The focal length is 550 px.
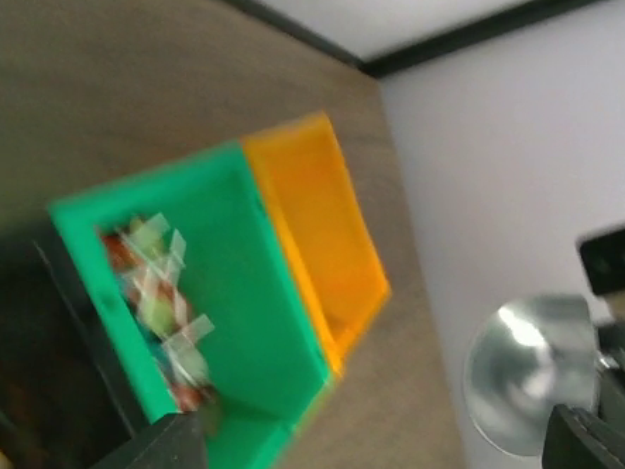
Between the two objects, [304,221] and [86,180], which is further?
[304,221]

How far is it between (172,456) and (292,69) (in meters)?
0.49

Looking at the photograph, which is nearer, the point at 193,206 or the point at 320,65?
the point at 193,206

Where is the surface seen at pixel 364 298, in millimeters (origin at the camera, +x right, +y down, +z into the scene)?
(41, 50, 426)

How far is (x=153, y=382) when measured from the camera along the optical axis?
0.20 meters

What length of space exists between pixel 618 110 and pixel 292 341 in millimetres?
577

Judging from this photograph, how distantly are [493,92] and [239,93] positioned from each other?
16.93 inches

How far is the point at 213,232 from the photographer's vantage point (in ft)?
1.00

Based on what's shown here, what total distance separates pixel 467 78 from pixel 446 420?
46.2 cm

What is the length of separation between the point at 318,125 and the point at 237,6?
7.01 inches

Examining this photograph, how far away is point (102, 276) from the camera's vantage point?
7.70 inches

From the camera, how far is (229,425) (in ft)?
1.09

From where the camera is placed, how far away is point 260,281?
0.30 metres

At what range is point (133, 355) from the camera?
0.653ft

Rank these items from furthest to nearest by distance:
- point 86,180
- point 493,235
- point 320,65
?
point 493,235 → point 320,65 → point 86,180

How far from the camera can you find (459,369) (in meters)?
0.77

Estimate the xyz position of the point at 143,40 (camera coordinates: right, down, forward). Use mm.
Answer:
(-107, -123, 364)

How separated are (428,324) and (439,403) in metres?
0.10

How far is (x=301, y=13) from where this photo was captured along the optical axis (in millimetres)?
602

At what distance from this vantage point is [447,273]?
783 millimetres

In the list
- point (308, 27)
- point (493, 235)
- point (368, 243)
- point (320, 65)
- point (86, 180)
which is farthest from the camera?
point (493, 235)

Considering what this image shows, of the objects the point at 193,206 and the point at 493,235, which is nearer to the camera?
the point at 193,206

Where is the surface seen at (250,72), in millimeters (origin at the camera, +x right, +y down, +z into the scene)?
(-51, -134, 468)
